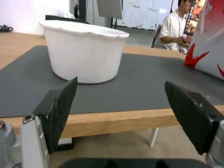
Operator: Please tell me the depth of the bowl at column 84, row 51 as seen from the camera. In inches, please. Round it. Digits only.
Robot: 10
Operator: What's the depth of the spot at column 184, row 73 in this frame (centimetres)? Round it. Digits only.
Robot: 52
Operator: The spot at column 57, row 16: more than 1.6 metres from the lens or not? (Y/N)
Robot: N.
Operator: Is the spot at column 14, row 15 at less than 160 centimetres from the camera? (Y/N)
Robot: Y.
